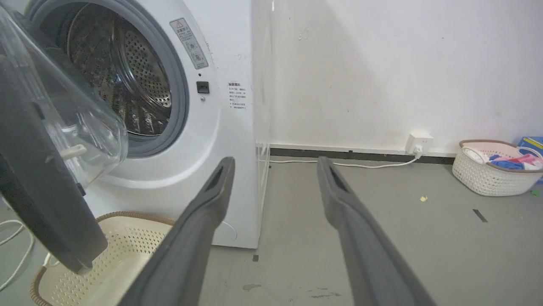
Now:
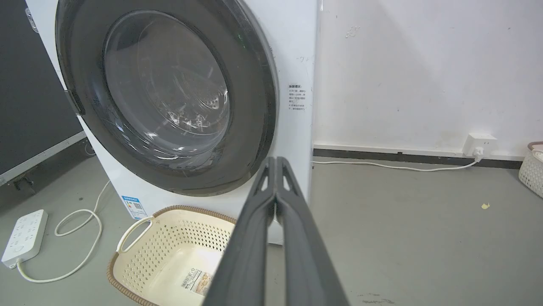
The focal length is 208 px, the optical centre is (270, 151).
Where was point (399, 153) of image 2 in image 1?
[350, 151]
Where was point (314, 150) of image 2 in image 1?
[272, 150]
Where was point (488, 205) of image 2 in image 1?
[426, 198]
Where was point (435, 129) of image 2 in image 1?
[381, 129]
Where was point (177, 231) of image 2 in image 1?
[119, 240]
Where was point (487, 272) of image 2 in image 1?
[424, 259]
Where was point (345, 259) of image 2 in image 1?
[297, 256]
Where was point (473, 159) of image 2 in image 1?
[414, 156]
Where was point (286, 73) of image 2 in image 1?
[224, 71]
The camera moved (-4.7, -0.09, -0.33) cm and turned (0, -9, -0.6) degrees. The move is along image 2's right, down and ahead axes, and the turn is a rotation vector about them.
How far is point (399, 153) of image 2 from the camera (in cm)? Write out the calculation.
In image 1: (350, 151)
Lens distortion: small
Without the rotation = (350, 151) rotated by (0, 9, 0.6) degrees = (390, 152)
Disparity in x = 390 - 399 = -9 px, too small to triangulate
Depth ~ 93.5 cm
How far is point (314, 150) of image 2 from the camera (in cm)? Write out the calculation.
In image 1: (272, 150)
Lens distortion: small
Without the rotation = (272, 150) rotated by (0, 9, 0.6) degrees = (305, 150)
Disparity in x = 305 - 314 = -9 px, too small to triangulate
Depth ~ 103.3 cm
